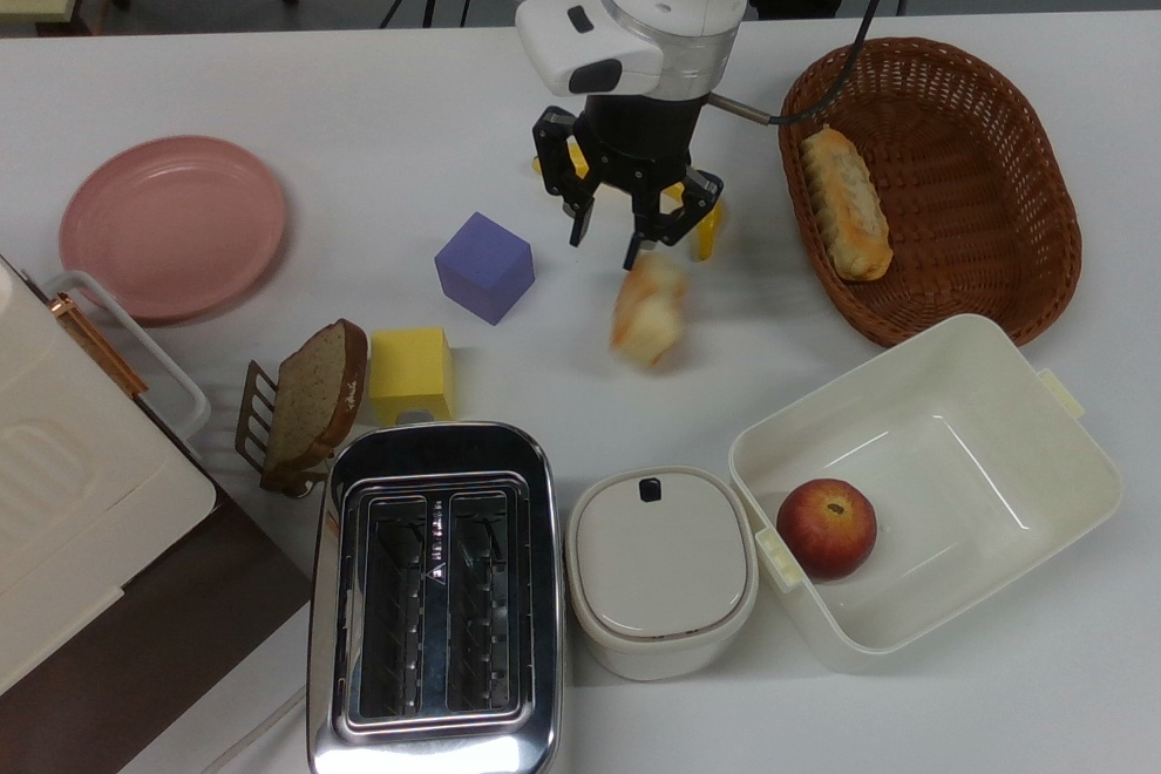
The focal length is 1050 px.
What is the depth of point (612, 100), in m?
0.659
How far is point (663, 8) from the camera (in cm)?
59.2
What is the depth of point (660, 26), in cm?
59.9
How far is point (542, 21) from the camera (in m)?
0.612
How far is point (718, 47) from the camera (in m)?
0.622
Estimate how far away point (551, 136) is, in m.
0.728
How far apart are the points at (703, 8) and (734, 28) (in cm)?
3.4
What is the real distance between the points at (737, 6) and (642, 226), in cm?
19.4
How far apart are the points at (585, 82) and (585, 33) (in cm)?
2.7
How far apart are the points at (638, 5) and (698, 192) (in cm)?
15.7
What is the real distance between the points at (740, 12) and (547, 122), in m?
0.170
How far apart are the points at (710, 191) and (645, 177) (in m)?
0.046
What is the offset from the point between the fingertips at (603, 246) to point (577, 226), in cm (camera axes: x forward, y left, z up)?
-2.2, 1.8, 1.2
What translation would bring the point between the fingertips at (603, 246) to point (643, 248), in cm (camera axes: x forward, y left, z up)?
-2.3, -3.1, -0.5
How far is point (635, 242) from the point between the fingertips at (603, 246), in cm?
4.0
